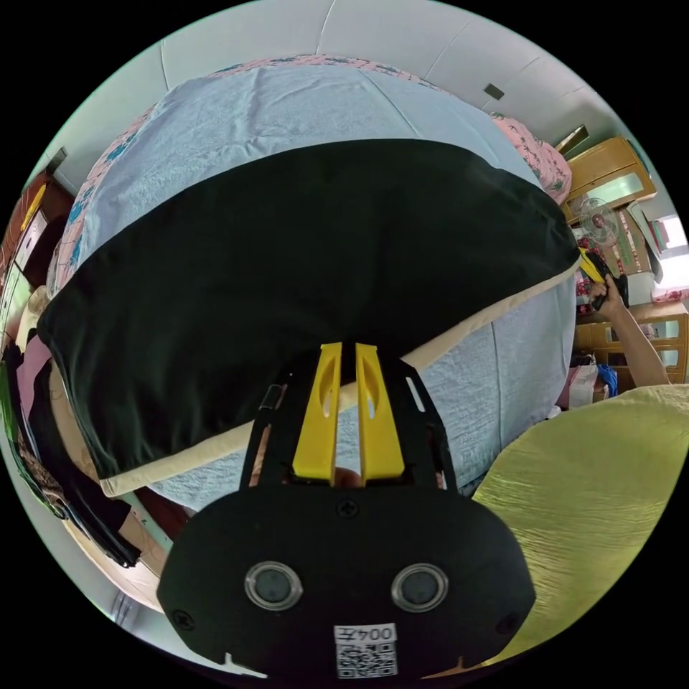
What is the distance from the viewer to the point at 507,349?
289mm

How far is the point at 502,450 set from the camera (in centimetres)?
28.5

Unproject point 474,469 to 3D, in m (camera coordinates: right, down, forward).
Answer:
(0.214, 0.200, 0.270)

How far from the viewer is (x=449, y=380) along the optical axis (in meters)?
0.260

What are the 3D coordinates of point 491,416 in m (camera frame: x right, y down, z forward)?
(0.242, 0.110, 0.280)

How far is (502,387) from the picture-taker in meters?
0.286

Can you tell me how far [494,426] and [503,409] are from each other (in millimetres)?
36

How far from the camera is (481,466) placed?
0.896 ft

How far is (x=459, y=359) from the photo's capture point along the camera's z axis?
0.265 metres

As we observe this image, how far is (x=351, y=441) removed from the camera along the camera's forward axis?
0.222m

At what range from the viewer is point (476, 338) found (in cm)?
27.3

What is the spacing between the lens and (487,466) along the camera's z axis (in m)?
0.276

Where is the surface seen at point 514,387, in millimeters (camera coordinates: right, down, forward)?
(304, 66, 293)
